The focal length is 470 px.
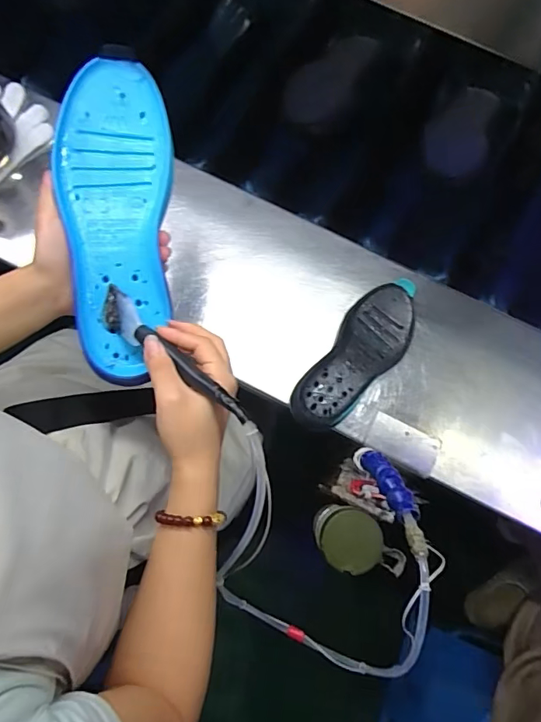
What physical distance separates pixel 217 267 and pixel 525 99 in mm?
551

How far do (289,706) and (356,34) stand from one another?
4.494ft

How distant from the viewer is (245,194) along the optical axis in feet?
2.135

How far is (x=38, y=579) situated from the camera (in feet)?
0.742

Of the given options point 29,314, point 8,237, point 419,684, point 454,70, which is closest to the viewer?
point 29,314

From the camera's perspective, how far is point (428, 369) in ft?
2.003

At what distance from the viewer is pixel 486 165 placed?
2.130 ft

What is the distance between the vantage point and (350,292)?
24.51 inches

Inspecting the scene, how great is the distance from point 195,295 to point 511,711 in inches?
29.53

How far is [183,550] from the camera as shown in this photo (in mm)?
377

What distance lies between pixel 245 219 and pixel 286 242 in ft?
0.217

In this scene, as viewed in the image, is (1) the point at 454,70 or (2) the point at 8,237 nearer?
(2) the point at 8,237

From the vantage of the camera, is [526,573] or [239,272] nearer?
[239,272]

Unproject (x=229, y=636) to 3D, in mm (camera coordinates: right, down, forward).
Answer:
(-102, 688, 1188)

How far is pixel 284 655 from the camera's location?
1156 mm

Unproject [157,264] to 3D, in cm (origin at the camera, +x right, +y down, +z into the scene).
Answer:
(-10.3, -8.8, 43.1)

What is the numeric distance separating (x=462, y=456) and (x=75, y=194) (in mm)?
514

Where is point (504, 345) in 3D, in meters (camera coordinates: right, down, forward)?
(0.307, -0.020, 0.622)

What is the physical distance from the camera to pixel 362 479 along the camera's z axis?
0.618 m

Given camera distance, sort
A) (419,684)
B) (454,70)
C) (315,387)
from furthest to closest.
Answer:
(419,684)
(454,70)
(315,387)

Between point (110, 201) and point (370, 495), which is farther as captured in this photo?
point (370, 495)

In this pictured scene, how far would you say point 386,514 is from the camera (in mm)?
612

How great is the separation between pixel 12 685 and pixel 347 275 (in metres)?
0.541
